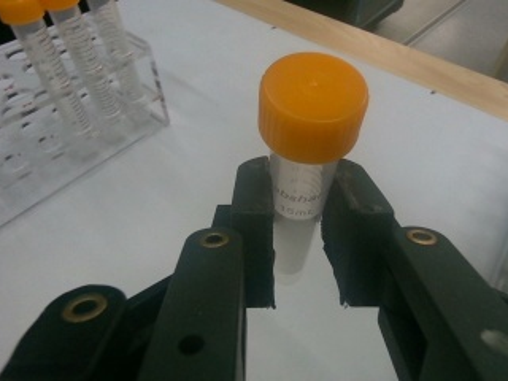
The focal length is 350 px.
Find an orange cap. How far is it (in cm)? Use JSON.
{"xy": [313, 91], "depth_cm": 6.1}
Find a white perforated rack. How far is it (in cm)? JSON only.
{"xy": [7, 162], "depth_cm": 22.7}
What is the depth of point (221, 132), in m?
0.293
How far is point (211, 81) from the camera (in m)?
0.339
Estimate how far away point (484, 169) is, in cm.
27.0
